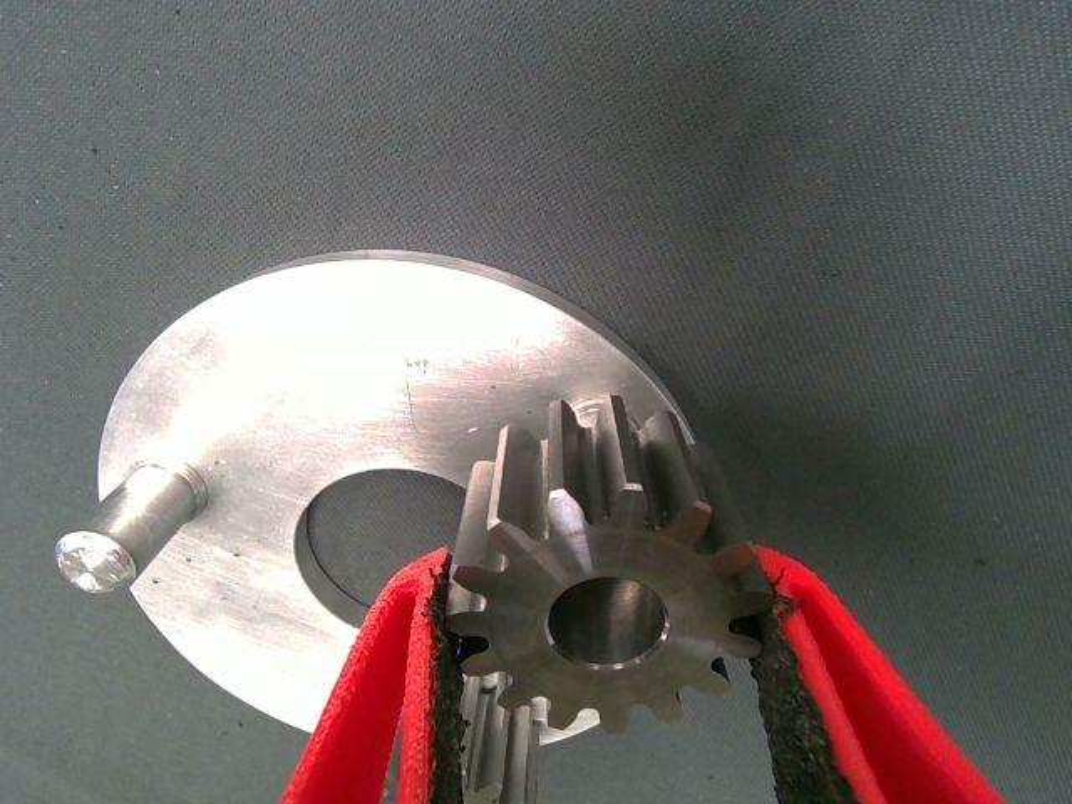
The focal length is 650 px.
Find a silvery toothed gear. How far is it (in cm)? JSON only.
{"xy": [593, 561], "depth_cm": 7.8}
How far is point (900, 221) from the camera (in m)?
0.111
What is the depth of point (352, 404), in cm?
12.3
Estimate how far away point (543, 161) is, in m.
0.108
